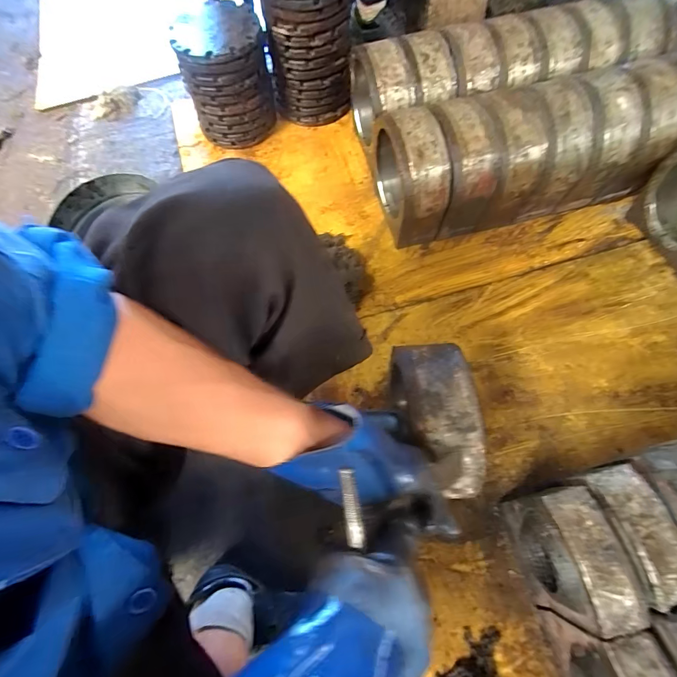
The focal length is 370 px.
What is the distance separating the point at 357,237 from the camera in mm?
892

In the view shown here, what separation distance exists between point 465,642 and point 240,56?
3.837 feet

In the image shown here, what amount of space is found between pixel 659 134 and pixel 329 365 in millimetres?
763

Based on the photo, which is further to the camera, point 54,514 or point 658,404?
point 658,404

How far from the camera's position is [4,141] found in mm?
1022

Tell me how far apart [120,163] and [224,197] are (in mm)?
920

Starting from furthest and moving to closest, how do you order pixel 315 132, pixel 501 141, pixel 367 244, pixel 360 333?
pixel 315 132 → pixel 367 244 → pixel 501 141 → pixel 360 333

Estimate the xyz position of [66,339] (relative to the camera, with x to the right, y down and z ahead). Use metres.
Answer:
(-0.176, 0.000, 0.241)

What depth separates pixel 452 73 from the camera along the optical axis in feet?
2.483

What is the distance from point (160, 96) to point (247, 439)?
1179 mm

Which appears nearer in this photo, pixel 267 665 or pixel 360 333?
pixel 267 665

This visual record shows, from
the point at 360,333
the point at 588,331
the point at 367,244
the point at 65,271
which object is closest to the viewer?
the point at 65,271

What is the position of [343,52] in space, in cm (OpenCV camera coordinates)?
(1.1, -67.0, 87.2)

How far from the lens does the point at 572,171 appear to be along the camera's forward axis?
0.720m

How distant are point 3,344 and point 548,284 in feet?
2.870

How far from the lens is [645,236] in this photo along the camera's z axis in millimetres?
806

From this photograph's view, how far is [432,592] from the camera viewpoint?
0.594 meters

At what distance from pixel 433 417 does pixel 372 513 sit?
0.557 ft

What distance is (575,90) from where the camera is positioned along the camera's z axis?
67.7 centimetres

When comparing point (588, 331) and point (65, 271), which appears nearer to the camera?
point (65, 271)

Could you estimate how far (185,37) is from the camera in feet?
2.679

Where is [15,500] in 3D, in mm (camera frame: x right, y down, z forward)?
(-174, 88, 201)

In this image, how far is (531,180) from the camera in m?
0.721
